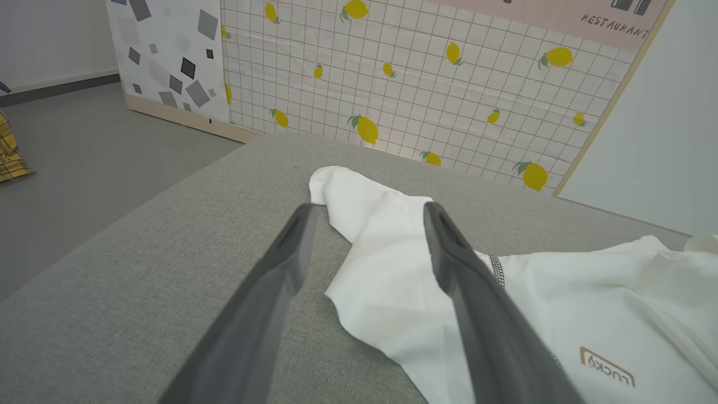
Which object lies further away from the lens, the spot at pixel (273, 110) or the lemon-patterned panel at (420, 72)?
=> The spot at pixel (273, 110)
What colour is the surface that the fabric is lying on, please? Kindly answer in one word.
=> Grey
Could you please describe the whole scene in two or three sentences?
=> A white piece of fabric, with a small printed label-like mark on it, lies crumpled on a grey textured surface, with two dark gripper fingers reaching in from the bottom of the view. Behind it stands a white panel with a grid and yellow lemons, with a pink band along its top. A panel with scattered grey and black squares is on the left, and a plain pale panel is on the right.
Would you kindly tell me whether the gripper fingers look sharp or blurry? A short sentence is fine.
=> The gripper fingers look blurry.
